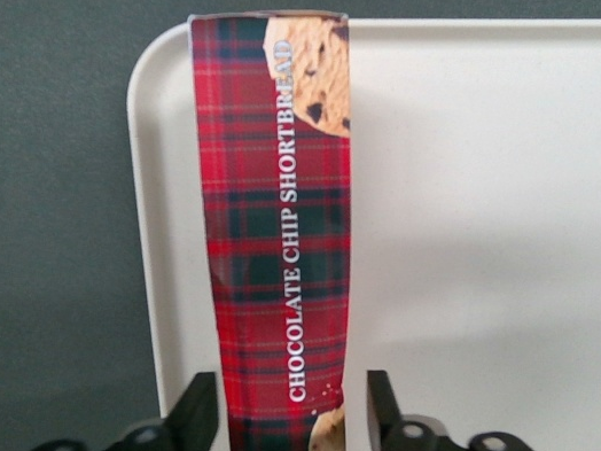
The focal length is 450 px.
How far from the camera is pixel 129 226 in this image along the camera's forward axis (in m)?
0.198

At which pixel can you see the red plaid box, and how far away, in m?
[283,191], 0.119 m

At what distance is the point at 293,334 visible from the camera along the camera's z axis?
0.409ft

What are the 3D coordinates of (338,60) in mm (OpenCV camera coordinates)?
(10, -42, 113)

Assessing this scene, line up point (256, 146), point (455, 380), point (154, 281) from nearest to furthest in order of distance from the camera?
point (256, 146) → point (154, 281) → point (455, 380)

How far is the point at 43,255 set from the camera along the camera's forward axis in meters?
0.196

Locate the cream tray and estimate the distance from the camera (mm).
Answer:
(523,249), 212 mm

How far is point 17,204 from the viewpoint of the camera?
193 mm

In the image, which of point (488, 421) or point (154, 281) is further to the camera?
point (488, 421)

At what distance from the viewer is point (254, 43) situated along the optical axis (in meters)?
0.112

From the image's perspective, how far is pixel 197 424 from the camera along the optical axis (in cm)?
13.6

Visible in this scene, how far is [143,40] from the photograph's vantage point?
19.0 cm

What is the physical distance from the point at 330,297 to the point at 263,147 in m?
0.045

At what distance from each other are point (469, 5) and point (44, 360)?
249mm

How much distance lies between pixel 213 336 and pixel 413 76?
147 mm

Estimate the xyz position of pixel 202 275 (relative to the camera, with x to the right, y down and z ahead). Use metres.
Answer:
(-0.043, 0.023, 0.198)

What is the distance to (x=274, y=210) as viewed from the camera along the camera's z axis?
0.120 m

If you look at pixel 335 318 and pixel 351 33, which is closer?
pixel 335 318
